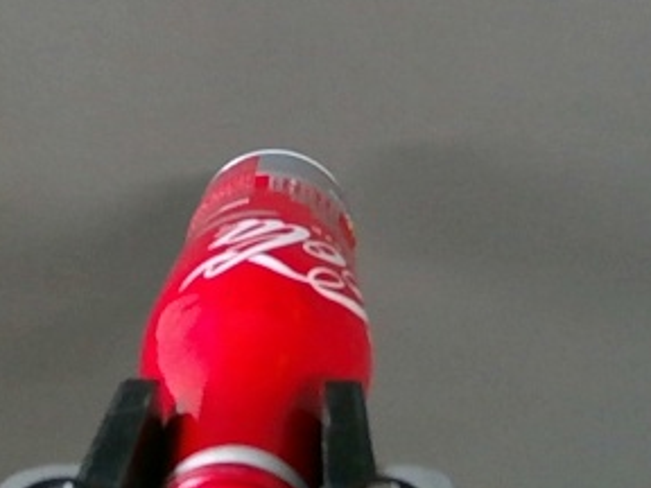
For this image, determine the depth of the surface at (521, 389). Give it in inches. Round it. Use a full sentence.
The surface at (521, 389) sits 16 in from the camera.
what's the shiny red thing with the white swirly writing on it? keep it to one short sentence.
it's a coca-cola bottle.
From where this photo was taken, how far away is the surface at (412, 96)? Give it in inches. Round it. Use a full sentence.
The surface at (412, 96) is at a depth of 15 in.
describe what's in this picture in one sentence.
a gripper with dark fingers is around a red coca-cola bottle with white lettering, in front of a plain grey surface.
From the camera's point of view, is the surface at (516, 315) more than 30 in away? Reply YES or NO.
NO.
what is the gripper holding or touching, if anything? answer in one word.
bottle
